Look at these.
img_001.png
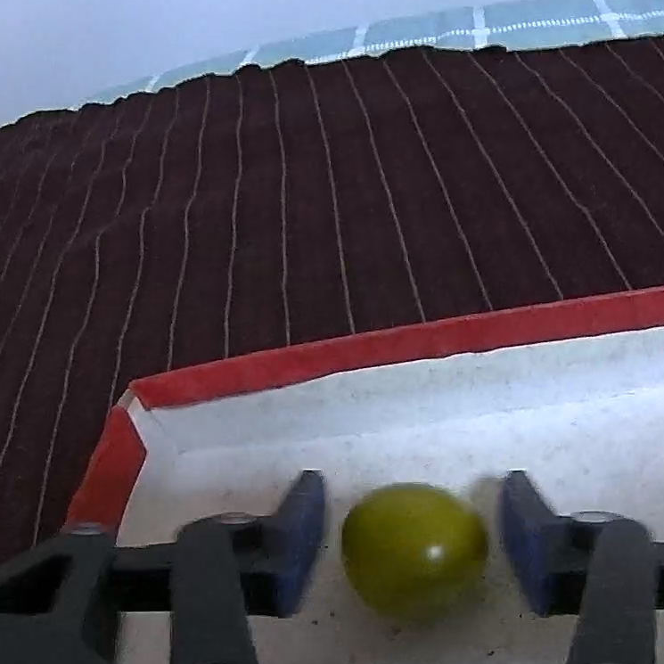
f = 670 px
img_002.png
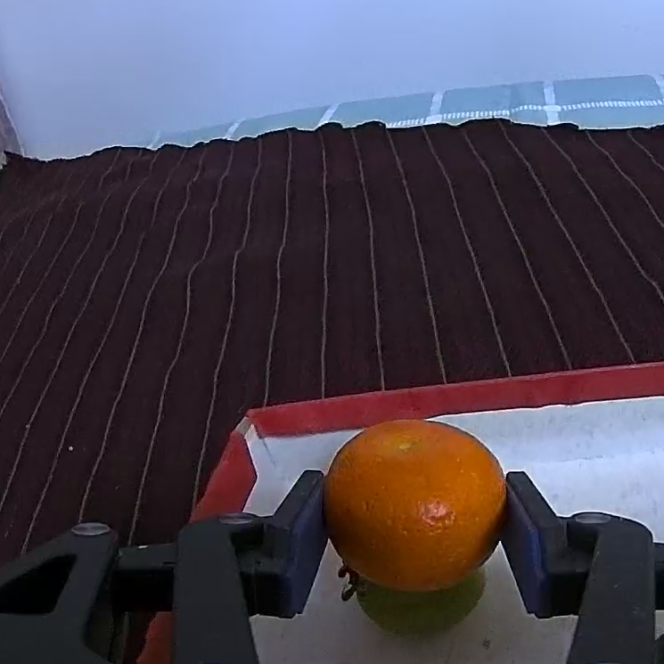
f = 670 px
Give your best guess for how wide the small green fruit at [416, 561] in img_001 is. Approx. 3.3 cm
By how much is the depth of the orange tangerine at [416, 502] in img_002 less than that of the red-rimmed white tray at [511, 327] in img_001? 4.9 cm
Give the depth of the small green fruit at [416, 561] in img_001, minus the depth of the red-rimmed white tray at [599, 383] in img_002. -6.1 cm
